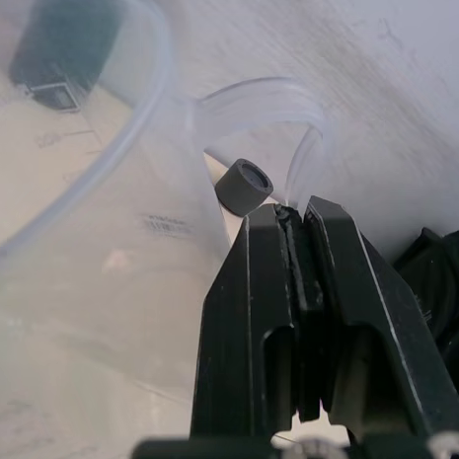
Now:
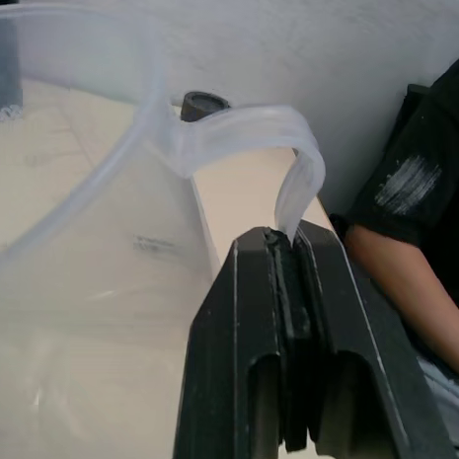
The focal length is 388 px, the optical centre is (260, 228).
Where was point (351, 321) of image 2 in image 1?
on the gripper
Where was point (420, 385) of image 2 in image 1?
on the gripper
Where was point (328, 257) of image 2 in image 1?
on the gripper
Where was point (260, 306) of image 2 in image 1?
on the gripper
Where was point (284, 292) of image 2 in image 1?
on the gripper
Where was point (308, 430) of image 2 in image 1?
on the gripper
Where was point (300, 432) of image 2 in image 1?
on the gripper
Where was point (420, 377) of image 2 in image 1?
on the gripper
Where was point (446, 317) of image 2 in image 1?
out of view
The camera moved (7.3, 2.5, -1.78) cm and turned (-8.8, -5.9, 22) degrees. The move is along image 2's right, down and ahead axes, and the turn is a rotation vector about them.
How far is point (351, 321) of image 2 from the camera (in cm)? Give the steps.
Match in image 1: it moves with the camera, so can't triangulate
Depth: about 6.0 cm
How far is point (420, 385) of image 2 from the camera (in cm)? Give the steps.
Match in image 1: it moves with the camera, so can't triangulate
Depth: about 5.7 cm
